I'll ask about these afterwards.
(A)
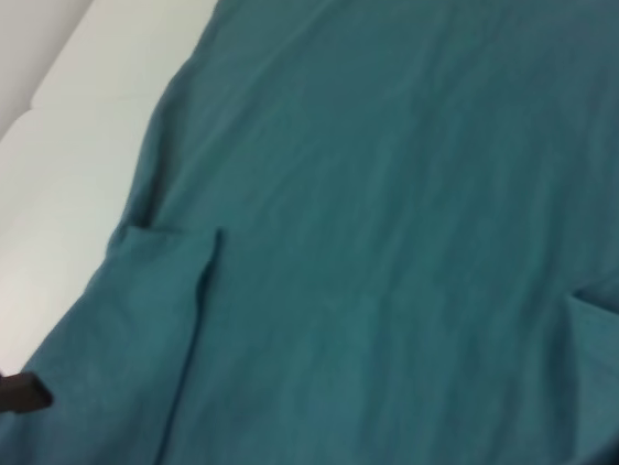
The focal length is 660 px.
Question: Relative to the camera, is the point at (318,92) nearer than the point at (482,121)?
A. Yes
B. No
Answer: B

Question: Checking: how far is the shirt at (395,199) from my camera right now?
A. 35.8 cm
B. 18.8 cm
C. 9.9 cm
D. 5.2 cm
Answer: A

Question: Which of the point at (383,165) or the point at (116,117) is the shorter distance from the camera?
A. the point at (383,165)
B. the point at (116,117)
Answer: A

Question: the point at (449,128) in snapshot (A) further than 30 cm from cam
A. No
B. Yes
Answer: B

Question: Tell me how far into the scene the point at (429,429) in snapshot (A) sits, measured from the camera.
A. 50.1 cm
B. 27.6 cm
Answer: B

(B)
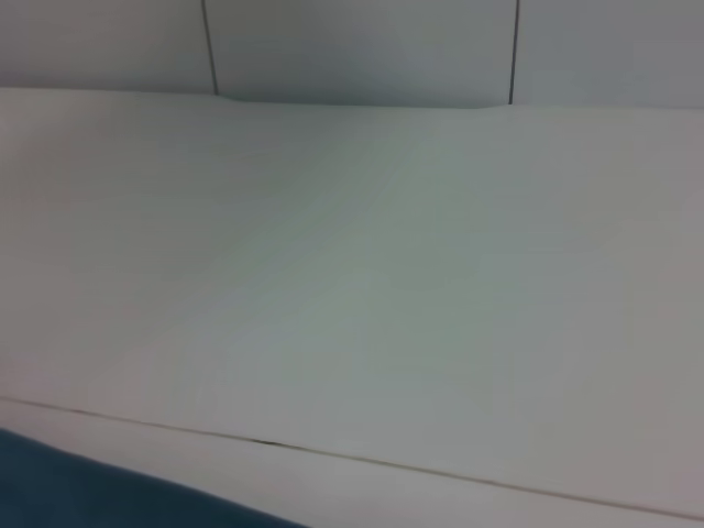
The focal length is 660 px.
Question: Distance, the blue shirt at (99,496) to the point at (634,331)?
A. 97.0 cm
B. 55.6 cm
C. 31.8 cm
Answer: C

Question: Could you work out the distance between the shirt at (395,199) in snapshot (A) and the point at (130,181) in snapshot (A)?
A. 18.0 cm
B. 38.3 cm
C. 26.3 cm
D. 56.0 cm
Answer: C

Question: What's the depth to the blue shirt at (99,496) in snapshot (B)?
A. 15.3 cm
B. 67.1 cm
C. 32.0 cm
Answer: C

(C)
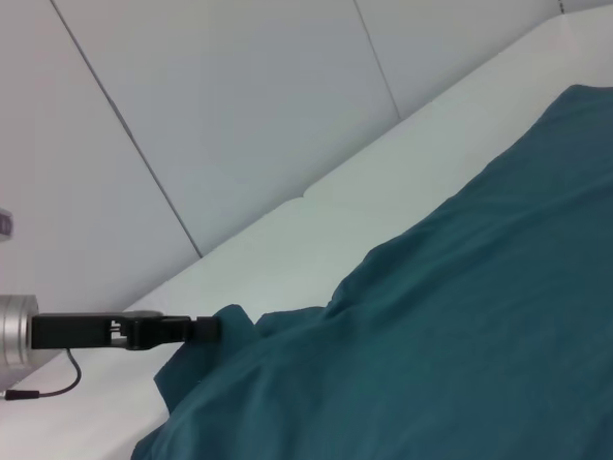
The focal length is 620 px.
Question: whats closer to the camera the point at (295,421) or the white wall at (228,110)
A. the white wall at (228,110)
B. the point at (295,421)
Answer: B

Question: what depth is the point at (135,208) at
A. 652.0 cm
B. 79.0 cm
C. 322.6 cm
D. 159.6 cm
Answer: B

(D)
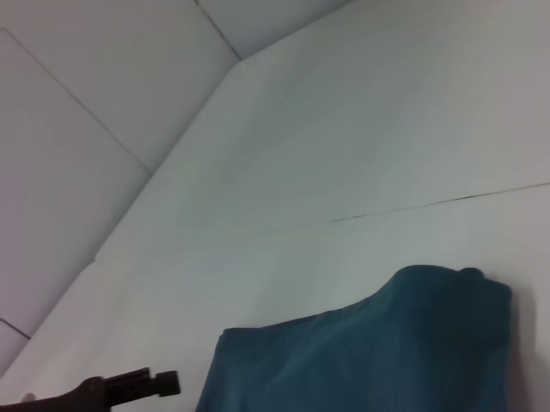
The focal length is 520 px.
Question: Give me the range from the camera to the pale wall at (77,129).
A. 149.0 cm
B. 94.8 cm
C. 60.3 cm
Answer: B

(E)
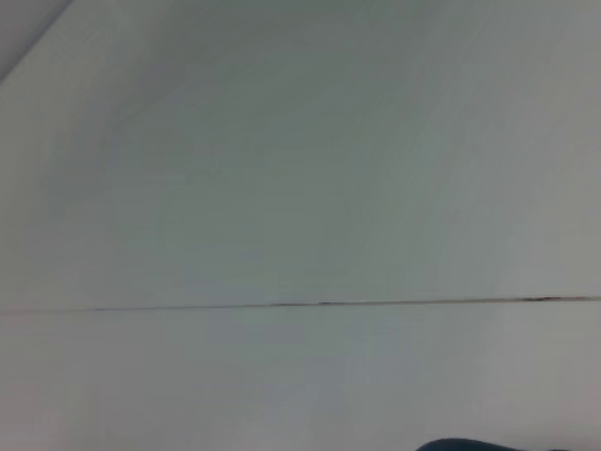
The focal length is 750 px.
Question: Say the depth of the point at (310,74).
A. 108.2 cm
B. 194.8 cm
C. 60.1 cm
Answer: C

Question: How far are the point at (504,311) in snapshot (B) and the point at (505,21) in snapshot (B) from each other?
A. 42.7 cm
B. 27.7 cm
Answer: A

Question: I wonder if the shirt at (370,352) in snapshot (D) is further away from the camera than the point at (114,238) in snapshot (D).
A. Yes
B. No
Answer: B

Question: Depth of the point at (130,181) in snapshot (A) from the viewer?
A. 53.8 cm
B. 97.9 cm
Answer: A

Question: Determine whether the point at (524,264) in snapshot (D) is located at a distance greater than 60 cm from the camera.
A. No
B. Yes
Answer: A

